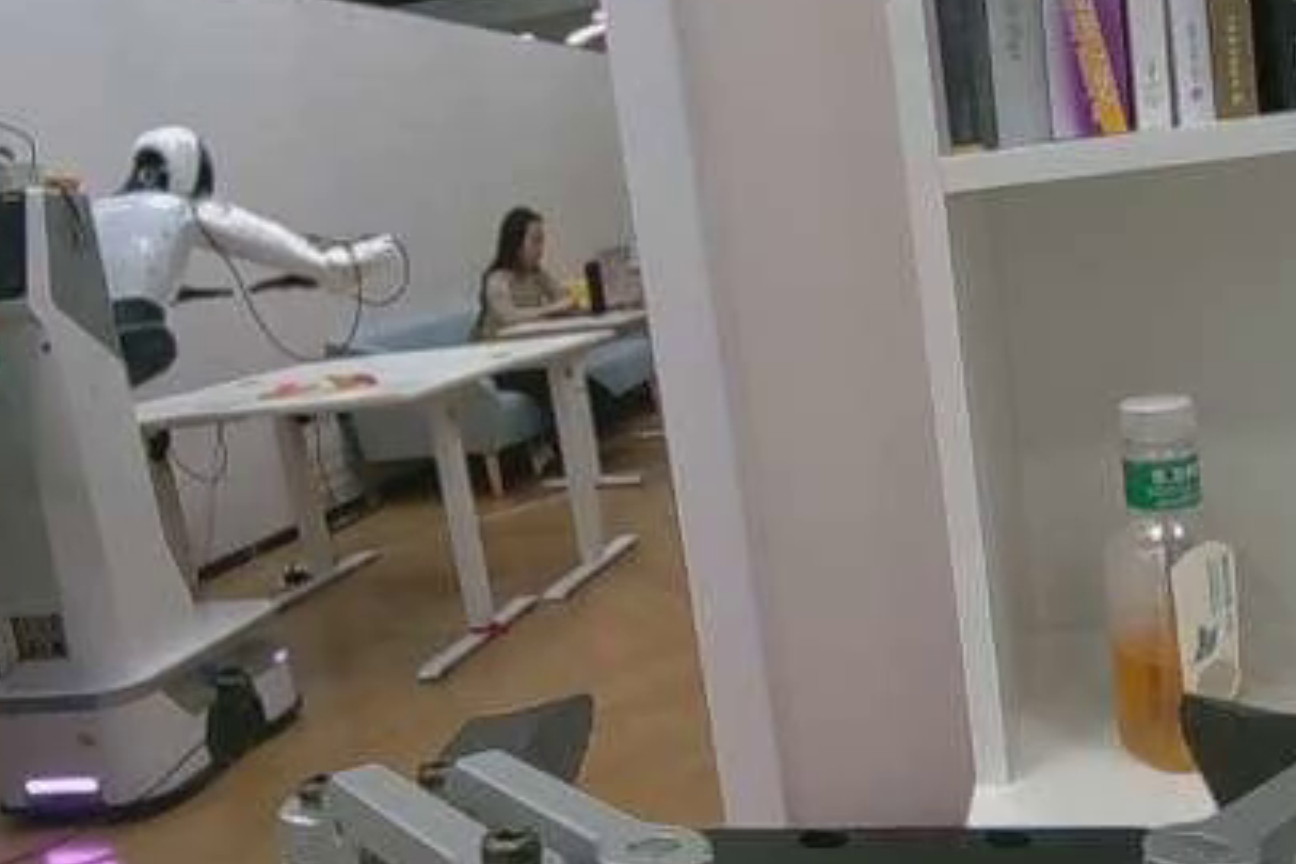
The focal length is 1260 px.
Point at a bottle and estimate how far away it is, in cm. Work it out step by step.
Pixel: (1156, 427)
Edges: (1146, 759), (1159, 394)
Span in the image = √((1159 − 1146)² + (759 − 394)²) = 365 px
Physical span ≈ 20.5 cm
Distance = focal length × physical span / span in the image = 1260 × 20.5 / 365 = 70.8 cm
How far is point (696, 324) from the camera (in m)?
0.934
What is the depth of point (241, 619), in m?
2.879
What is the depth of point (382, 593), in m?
4.045
